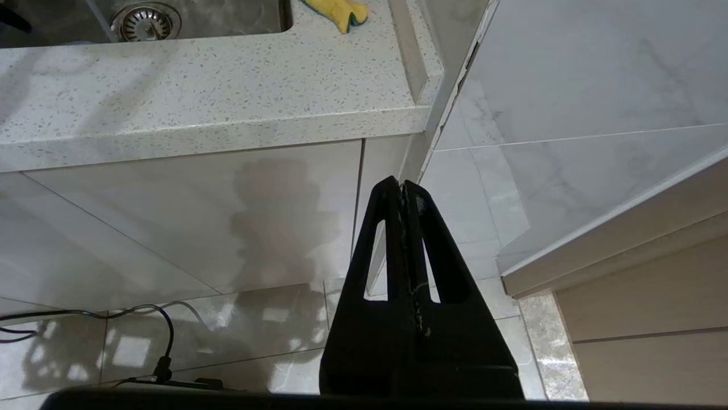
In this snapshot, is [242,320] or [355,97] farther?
[242,320]

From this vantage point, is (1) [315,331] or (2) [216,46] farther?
(1) [315,331]

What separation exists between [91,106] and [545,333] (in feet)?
3.721

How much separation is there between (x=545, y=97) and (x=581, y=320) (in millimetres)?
884

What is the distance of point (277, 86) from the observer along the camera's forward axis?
307 mm

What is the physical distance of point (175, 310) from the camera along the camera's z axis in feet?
3.159

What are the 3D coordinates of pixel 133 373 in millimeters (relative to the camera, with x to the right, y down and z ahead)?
(-583, 416, 914)

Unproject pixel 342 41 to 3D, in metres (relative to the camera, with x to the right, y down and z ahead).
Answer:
(-0.022, -0.153, 0.339)

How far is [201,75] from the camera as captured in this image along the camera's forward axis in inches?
12.07

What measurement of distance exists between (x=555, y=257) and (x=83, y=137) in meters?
0.807

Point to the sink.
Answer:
[220, 18]

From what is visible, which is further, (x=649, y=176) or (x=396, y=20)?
(x=649, y=176)

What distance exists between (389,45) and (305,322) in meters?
0.812

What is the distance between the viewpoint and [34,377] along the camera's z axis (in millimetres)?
890

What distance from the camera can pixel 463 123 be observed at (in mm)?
306

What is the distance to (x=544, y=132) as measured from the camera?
1.127 ft

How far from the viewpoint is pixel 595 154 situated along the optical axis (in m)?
0.400

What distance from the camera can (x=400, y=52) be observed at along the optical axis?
337 millimetres
